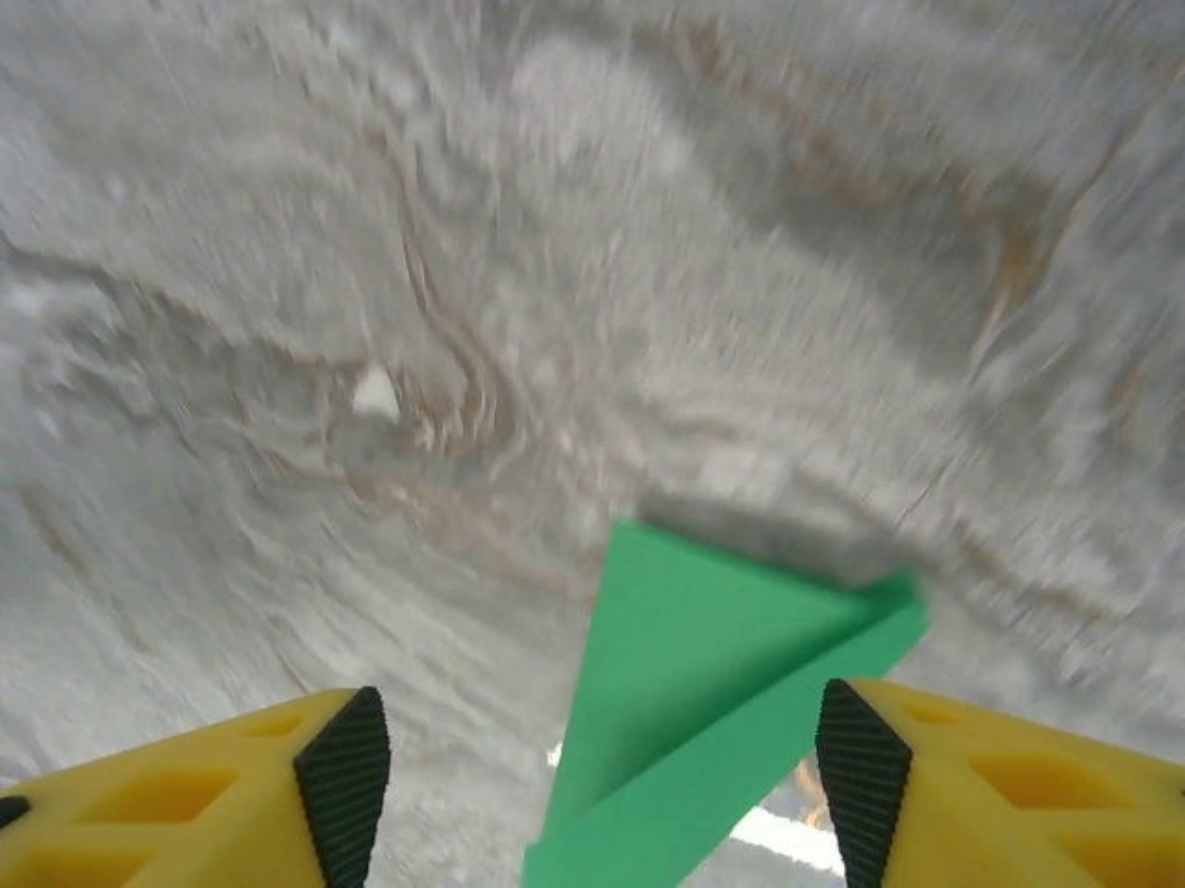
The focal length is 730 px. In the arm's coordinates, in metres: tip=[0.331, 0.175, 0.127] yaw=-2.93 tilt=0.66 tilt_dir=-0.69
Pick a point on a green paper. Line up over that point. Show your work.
Green paper: at (713, 648)
Spot straight below the gripper: (774, 601)
Gap right in the image ≈ -0.017 m
Gap up in the image ≈ -0.014 m
Image right, in the arm's axes = (cos(yaw), sin(yaw)) = (cos(-2.93), sin(-2.93)) = (-0.978, -0.210)
Image up, in the arm's axes = (-sin(yaw), cos(yaw)) = (0.210, -0.978)
Move = gap right × image right + gap up × image up = -0.017 × (-0.978, -0.210) + (-0.014) × (0.210, -0.978) = (0.014, 0.017) m
Goal = tip + move = (0.331, 0.175) + (0.014, 0.017) = (0.345, 0.192) m
Length of the move = √(0.014² + 0.017²) = 0.022 m
Lined up to begin with (within 0.02 m)? 0.022 ≥ 0.02, so no
